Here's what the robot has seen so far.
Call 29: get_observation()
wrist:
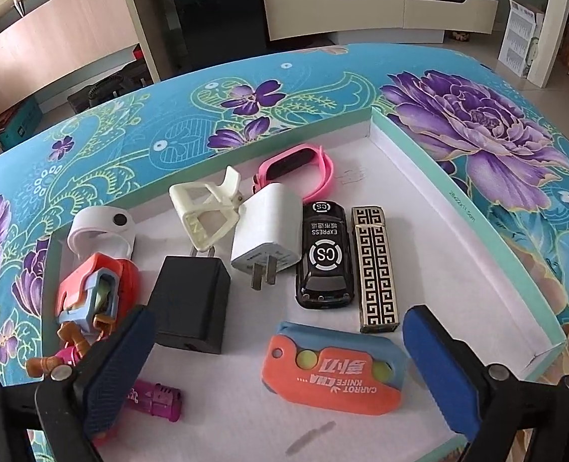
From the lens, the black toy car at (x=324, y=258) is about sixteen centimetres away.
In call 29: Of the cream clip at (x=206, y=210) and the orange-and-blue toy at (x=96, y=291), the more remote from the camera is the cream clip.
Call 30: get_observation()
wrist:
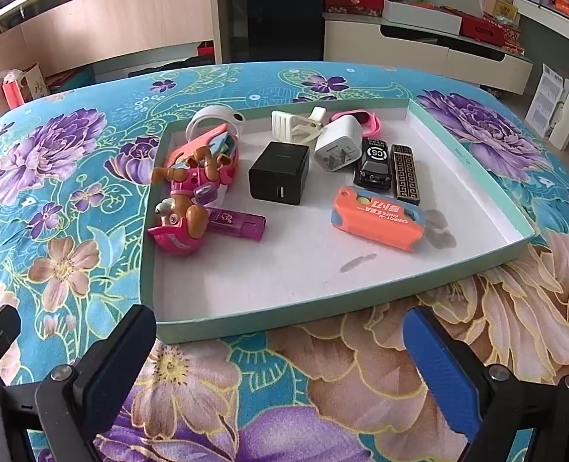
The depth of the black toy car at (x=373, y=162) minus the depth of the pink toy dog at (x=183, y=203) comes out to four centimetres.
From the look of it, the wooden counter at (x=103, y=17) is one hundred seven centimetres from the camera.
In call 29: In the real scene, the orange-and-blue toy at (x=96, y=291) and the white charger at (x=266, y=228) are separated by ten centimetres, point to point.
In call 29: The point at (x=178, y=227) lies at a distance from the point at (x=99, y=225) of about six centimetres.
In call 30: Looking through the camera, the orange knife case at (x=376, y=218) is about twenty-two centimetres away.
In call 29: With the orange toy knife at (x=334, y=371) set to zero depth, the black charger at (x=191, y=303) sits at two centimetres.
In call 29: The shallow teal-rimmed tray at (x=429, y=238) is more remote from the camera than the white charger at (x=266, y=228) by three centimetres.
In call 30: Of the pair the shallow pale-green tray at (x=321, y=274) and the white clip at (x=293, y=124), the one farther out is the white clip.
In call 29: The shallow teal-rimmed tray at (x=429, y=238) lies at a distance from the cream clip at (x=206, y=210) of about fifteen centimetres.
